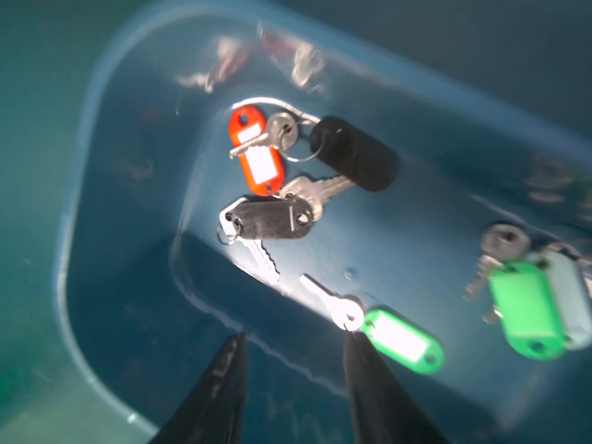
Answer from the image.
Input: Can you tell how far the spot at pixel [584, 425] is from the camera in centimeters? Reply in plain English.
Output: Close to 12.3 cm.
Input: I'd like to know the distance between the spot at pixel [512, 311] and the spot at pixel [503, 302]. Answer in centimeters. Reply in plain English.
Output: They're about 0.6 cm apart.
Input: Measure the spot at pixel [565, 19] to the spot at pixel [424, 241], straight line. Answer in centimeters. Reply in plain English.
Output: Looks like 10.9 cm.
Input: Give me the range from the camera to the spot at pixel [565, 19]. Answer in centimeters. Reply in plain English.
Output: The spot at pixel [565, 19] sits about 11.0 cm away.
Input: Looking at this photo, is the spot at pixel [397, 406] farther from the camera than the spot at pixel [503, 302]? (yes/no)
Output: no
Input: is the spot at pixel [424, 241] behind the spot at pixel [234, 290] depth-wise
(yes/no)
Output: no
